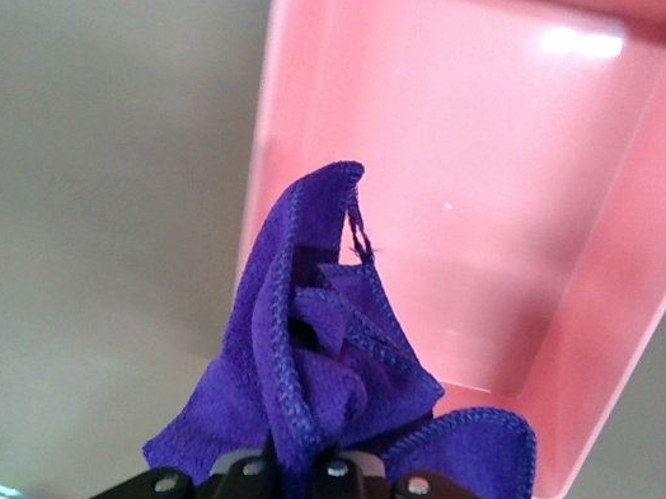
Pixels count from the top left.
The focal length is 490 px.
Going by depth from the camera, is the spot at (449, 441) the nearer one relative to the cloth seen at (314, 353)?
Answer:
No
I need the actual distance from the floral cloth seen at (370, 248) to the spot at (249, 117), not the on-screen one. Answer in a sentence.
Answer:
There isn't a floral cloth in this view.
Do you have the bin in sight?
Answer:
Yes
